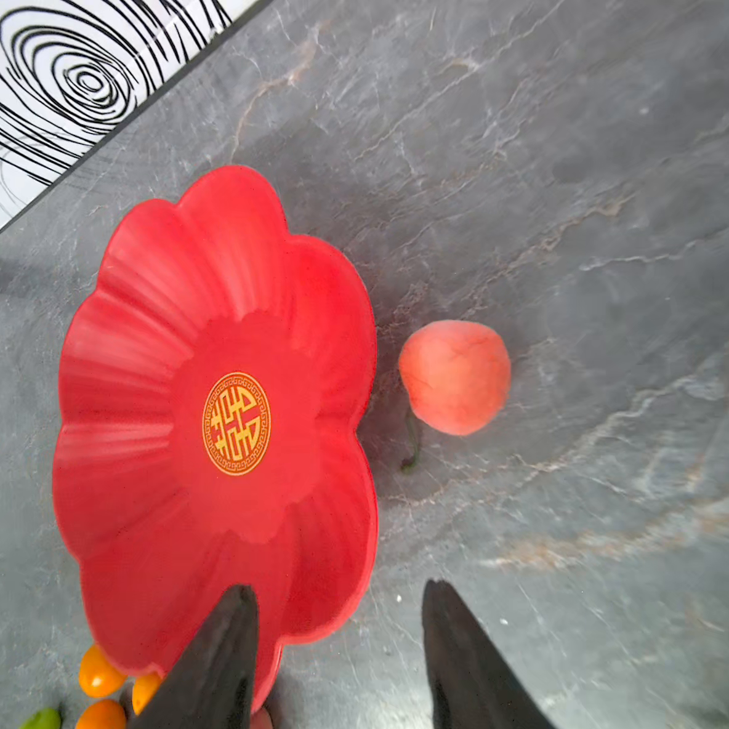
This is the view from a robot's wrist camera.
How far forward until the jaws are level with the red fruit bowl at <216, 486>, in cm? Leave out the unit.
14.4
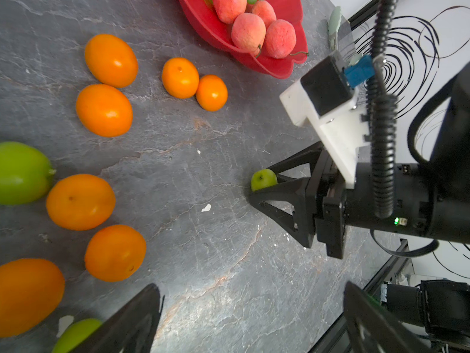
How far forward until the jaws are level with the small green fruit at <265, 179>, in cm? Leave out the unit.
13.5
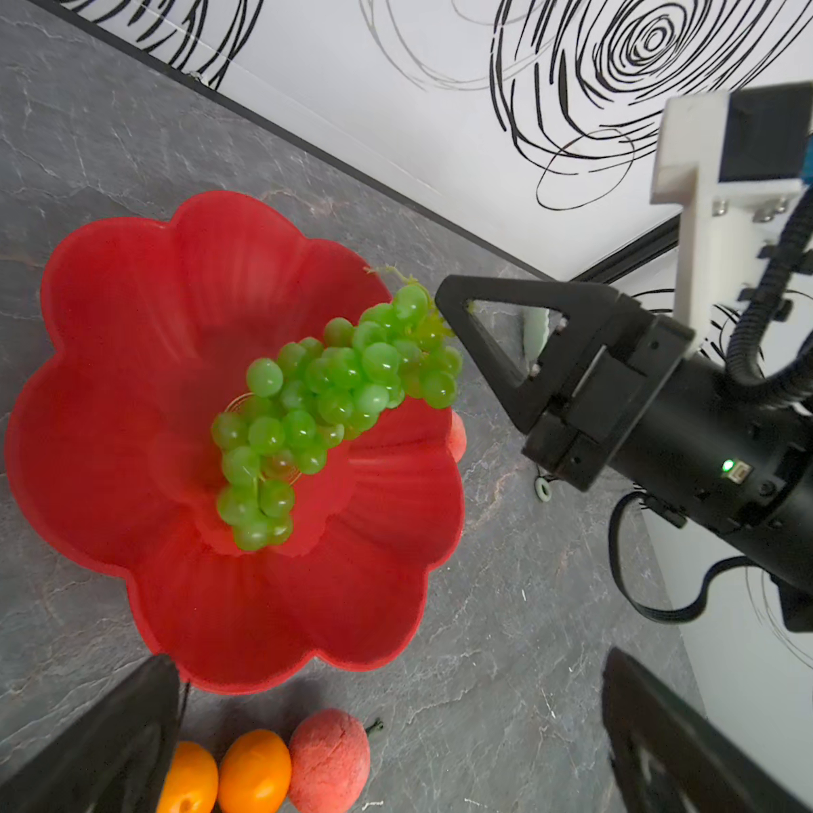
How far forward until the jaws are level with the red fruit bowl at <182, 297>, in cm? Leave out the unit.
19.1
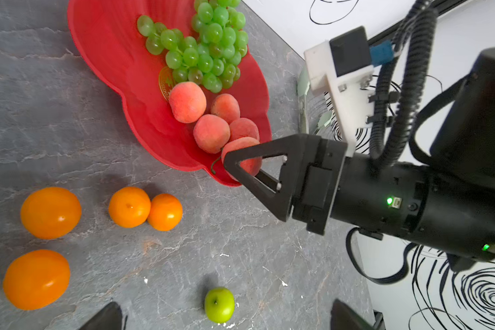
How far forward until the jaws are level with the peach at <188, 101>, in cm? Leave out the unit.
18.8
